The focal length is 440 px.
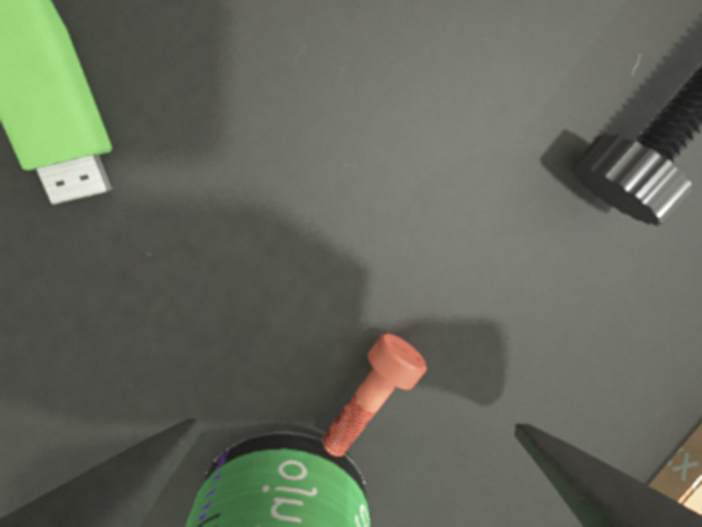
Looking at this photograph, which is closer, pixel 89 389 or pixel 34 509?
pixel 34 509

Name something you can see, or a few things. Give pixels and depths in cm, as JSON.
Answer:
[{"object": "plug", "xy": [48, 102], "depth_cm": 9.8}, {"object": "bolt", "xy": [388, 372], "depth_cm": 11.5}]

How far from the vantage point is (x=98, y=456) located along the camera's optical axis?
5.43 inches

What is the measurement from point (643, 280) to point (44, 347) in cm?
17.3

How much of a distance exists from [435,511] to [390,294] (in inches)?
3.18

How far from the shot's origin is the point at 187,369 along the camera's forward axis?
0.130 metres

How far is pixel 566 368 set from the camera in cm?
13.3

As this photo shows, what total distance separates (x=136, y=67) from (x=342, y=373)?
9.8 centimetres

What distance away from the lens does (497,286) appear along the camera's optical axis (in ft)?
0.407

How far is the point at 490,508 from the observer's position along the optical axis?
0.148m

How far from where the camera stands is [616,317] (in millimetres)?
128

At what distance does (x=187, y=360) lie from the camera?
5.06 inches

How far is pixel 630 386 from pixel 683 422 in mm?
24

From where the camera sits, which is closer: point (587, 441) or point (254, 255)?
point (254, 255)

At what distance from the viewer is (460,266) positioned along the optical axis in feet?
0.401

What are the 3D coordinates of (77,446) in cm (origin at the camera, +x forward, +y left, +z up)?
(13.7, 8.6, -5.7)

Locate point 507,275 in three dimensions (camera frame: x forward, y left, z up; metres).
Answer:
(0.123, -0.044, -0.003)

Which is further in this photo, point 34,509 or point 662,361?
point 662,361
